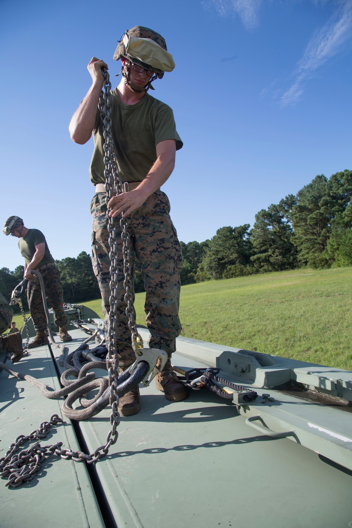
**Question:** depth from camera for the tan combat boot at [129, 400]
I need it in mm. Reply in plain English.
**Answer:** From where the picture was taken, the tan combat boot at [129, 400] is about 1715mm away.

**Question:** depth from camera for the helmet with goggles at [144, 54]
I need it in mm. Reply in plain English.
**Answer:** From where the picture was taken, the helmet with goggles at [144, 54] is about 1802mm away.

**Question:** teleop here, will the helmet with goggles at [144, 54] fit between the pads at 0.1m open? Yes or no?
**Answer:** No

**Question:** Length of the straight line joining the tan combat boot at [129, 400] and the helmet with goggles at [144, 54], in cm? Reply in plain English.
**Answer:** Straight-line distance, the tan combat boot at [129, 400] to the helmet with goggles at [144, 54]: 157.8cm.

